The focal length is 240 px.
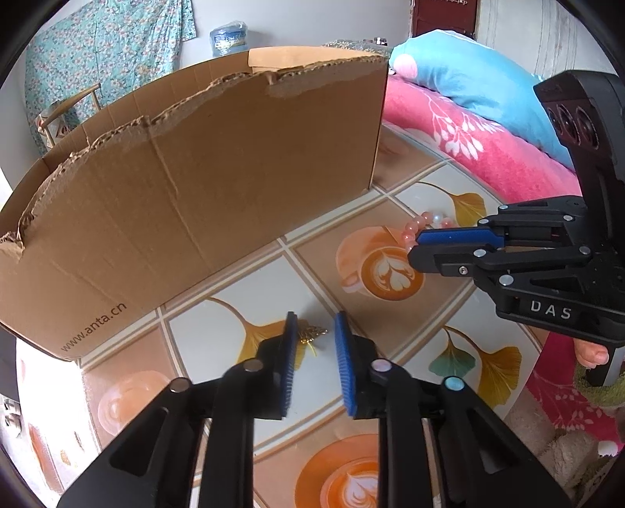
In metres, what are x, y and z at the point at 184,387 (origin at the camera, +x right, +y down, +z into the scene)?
(-0.042, 0.041, 0.063)

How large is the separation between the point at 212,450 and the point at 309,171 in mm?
139

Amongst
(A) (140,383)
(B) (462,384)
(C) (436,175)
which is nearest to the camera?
(B) (462,384)

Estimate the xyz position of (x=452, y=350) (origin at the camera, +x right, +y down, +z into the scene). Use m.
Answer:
(0.080, 0.050, 0.114)

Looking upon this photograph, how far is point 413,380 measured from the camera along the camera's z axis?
68 millimetres

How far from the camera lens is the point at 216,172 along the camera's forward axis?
0.325 feet

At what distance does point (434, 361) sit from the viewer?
0.112 m

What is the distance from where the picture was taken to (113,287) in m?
0.099

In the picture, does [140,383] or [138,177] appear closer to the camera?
[138,177]

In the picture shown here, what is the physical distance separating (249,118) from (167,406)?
113 millimetres

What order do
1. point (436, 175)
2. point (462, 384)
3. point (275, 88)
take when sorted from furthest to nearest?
point (436, 175) > point (275, 88) > point (462, 384)

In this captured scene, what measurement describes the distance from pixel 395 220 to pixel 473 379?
124 mm

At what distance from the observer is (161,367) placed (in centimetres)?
11.1

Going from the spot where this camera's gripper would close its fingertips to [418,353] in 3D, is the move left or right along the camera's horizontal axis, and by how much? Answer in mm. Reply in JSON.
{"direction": "right", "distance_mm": 58}

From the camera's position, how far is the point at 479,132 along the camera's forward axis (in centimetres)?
22.8

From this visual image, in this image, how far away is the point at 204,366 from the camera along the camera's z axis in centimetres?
11.4

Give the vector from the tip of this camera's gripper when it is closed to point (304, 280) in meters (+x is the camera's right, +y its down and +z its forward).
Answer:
(-0.005, -0.025, 0.014)

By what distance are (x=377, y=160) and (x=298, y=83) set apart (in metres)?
0.145

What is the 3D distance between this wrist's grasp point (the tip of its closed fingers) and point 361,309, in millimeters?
29

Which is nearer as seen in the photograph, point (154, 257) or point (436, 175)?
point (154, 257)

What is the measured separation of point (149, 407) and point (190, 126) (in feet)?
0.335

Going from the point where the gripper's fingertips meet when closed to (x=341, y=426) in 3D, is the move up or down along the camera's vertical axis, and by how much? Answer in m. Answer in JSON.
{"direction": "down", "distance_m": 0.044}

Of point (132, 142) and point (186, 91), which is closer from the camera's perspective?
point (132, 142)

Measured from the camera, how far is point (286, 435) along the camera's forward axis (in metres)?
0.094

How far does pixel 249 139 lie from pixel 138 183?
5.3cm

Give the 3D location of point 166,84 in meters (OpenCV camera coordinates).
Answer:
(-0.167, -0.204, 0.178)

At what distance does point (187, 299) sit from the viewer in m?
0.138
